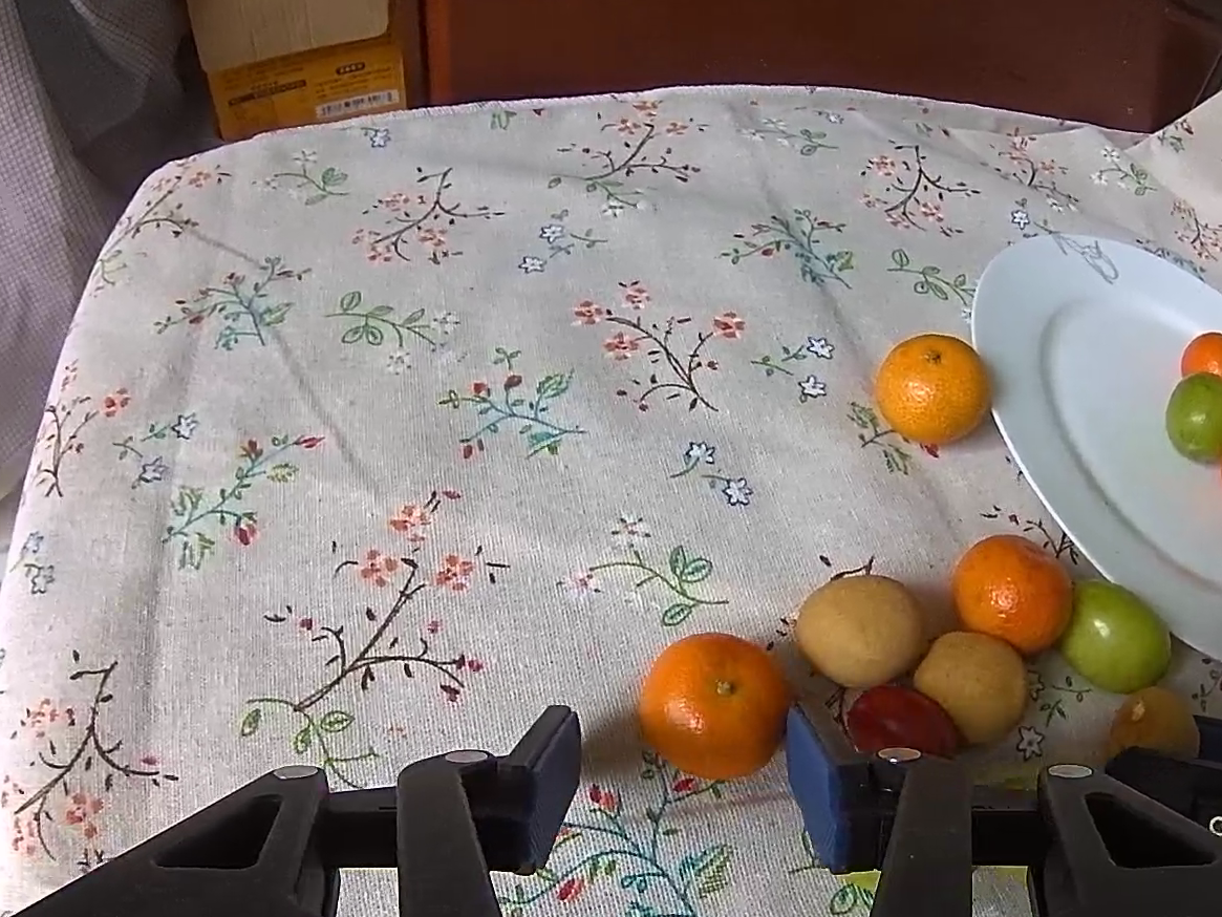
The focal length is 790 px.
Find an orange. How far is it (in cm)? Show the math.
Pixel: (712, 717)
Edges: (695, 775), (732, 636)
Apparent size = √((732 - 695)² + (775 - 636)²) = 144 px
Physical size ≈ 3.1 cm
Distance from the camera = focal length · physical size / apparent size = 790 · 3.1 / 144 = 17.0 cm
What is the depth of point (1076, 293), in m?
0.28
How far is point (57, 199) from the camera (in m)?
0.30
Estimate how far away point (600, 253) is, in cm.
26.1
